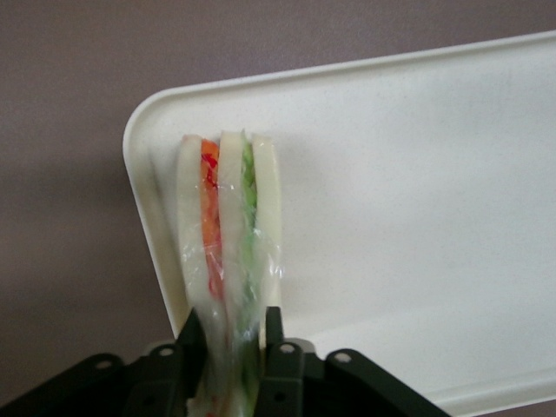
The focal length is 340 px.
1. Tell me the distance between the camera and pixel x=247, y=192. No need to be exact.
16 cm
2. Where in the image do you see the sandwich, and how far from the camera (in centimeters)?
x=228, y=228, 15 cm
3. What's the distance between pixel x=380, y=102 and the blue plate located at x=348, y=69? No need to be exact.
no blue plate visible
